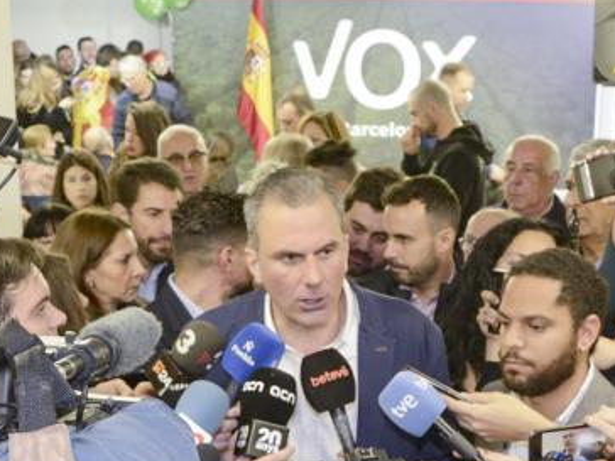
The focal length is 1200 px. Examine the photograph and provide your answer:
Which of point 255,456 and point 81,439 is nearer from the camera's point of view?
point 81,439

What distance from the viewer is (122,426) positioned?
1299 mm

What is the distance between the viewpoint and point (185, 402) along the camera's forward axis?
74.1 inches

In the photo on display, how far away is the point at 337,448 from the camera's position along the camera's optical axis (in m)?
2.48

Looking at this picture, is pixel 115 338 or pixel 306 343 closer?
pixel 115 338

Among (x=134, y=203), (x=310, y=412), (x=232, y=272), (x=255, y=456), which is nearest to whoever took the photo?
(x=255, y=456)

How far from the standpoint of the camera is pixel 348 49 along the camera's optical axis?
10.9 metres

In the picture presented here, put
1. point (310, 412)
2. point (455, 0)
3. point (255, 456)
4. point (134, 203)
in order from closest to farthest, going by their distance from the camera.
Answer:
point (255, 456), point (310, 412), point (134, 203), point (455, 0)

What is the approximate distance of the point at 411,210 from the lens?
12.2 feet

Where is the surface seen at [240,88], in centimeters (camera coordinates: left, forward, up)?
(60, 1083, 128)

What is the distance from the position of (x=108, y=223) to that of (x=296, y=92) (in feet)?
19.3

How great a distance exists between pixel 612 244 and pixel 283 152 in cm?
283

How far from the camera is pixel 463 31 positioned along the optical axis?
1090 centimetres

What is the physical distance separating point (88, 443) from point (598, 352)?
1693mm

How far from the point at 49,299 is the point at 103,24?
27.1 ft

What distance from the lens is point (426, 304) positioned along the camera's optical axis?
3711 millimetres

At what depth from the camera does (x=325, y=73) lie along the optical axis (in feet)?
35.8

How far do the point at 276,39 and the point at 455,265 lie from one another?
7111 millimetres

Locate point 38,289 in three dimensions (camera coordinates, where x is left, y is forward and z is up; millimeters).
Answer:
(575, 2565, -126)

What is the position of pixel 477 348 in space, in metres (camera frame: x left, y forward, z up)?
(-0.47, 3.28, -0.33)

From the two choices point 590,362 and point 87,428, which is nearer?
point 87,428

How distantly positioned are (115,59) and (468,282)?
7.65 meters

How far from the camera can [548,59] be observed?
1099 centimetres
